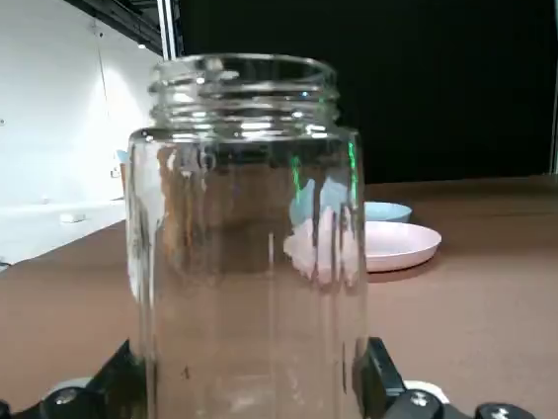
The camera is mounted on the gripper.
Please compute the straight-line distance between the spot at <417, 197> and the spot at <550, 289>. Measure in meters. Roughly is fine. Digits only.
0.56
what depth is the spot at <207, 399> at
Measure in meters. Roughly is fine. Digits only.
0.11
Of the spot at <266, 414> and the spot at <484, 363>, which one is farther from the camera?
spot at <484, 363>
Tell me by how much the spot at <550, 289> is farther from the camera than the spot at <317, 111>. Measure in meters. Roughly is fine. Digits only.
0.23
Which is farther away in this picture, the spot at <417, 197> or the spot at <467, 103>?
spot at <467, 103>
What's the as-the-crow-flies distance from the spot at <207, 399> to the spot at <317, 111> in meters? Roughly is fine. Digits only.
0.09
